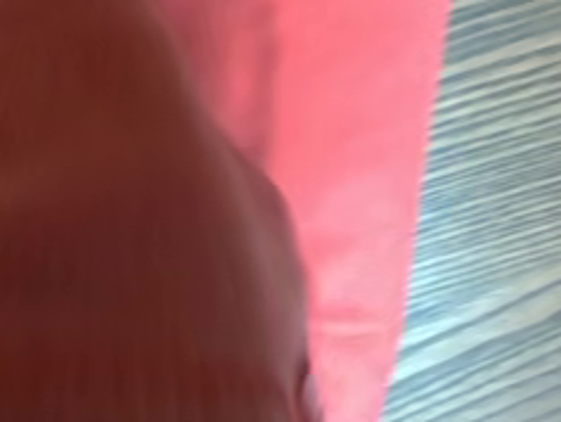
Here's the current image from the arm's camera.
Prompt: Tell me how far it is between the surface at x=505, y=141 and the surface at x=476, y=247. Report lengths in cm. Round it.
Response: 4 centimeters

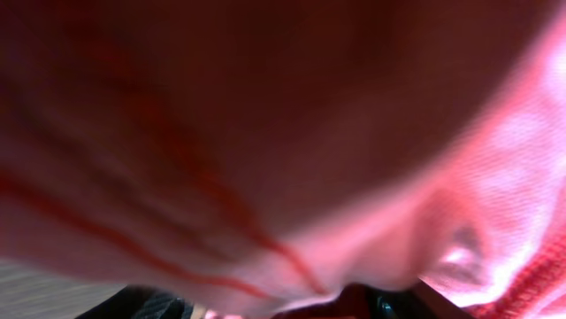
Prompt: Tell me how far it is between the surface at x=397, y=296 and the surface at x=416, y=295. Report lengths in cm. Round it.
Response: 1 centimeter

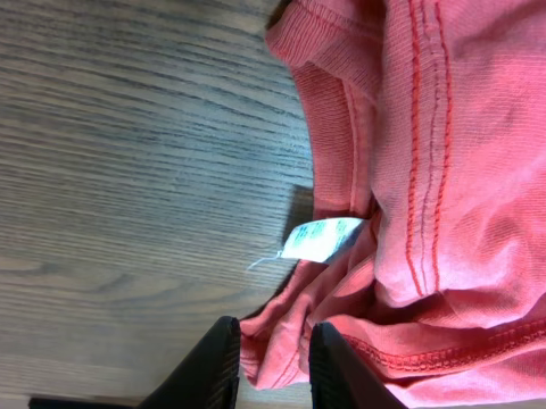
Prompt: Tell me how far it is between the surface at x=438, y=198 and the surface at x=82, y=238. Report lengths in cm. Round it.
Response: 15 centimeters

